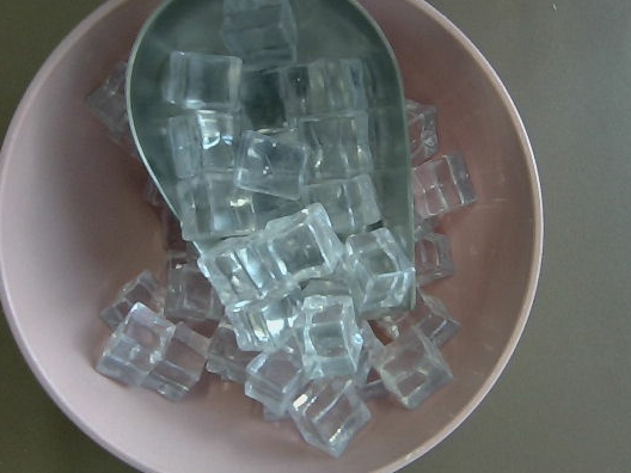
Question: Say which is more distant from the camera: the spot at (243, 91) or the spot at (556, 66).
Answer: The spot at (556, 66)

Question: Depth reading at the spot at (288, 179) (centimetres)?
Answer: 20.3 cm

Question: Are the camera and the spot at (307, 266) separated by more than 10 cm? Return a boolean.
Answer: True

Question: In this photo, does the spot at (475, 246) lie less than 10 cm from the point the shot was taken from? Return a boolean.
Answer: False

